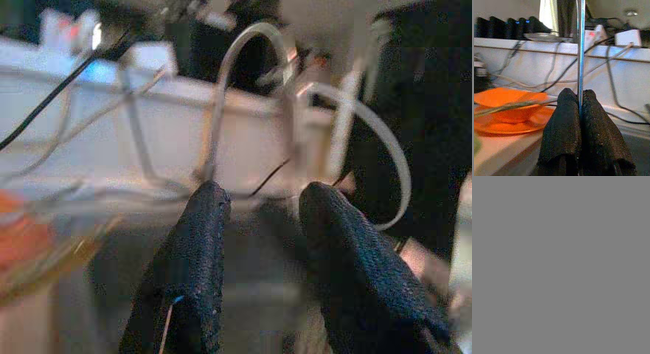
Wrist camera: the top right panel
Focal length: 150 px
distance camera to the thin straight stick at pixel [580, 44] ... 3.2 inches
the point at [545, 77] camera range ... 22.0 inches
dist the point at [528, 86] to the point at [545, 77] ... 3.2 inches
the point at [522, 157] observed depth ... 9.7 inches
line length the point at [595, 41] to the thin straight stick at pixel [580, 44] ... 17.1 inches
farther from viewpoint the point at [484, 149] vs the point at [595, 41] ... The point at [595, 41]
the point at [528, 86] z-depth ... 23.2 inches
